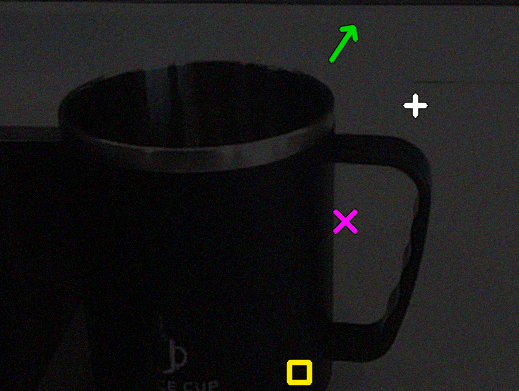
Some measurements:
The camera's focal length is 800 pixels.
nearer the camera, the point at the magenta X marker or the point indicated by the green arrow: The point at the magenta X marker.
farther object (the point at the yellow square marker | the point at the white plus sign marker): The point at the white plus sign marker.
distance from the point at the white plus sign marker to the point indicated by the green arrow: 8.1 cm.
